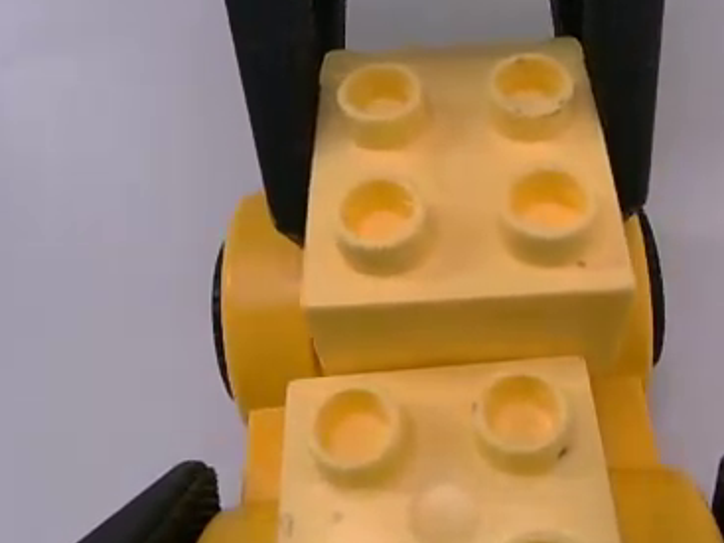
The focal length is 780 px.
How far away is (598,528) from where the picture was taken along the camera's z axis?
7.0 centimetres

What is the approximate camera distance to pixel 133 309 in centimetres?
14.3

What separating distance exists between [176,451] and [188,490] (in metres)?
0.038

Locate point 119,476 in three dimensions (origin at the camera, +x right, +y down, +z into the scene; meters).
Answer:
(-0.037, 0.031, 0.125)

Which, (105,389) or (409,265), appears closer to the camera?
(409,265)

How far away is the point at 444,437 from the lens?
3.02 inches

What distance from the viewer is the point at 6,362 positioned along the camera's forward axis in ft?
0.463

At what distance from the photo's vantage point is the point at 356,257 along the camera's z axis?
0.077m

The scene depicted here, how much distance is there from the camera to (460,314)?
0.250ft

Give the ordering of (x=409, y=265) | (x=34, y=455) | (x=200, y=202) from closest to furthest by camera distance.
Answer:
1. (x=409, y=265)
2. (x=34, y=455)
3. (x=200, y=202)

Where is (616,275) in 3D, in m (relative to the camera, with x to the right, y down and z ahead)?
(0.025, 0.000, 0.073)

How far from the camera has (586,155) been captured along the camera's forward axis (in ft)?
0.262

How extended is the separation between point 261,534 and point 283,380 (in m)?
0.024

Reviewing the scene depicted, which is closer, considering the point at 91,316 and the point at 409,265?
the point at 409,265

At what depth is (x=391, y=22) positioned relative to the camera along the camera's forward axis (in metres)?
0.179

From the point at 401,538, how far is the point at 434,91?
4.8 centimetres

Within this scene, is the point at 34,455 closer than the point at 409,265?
No

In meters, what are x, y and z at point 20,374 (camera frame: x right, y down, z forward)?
(-0.057, 0.017, 0.139)

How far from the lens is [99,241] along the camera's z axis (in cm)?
15.4

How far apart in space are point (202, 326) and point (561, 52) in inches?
3.15

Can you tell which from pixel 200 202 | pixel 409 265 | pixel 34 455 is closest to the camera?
pixel 409 265

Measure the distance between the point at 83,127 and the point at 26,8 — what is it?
53 millimetres
